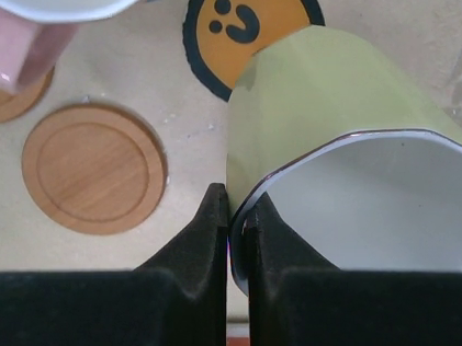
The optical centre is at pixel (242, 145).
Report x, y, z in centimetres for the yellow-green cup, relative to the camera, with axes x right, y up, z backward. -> (4.6, -0.7, -16.6)
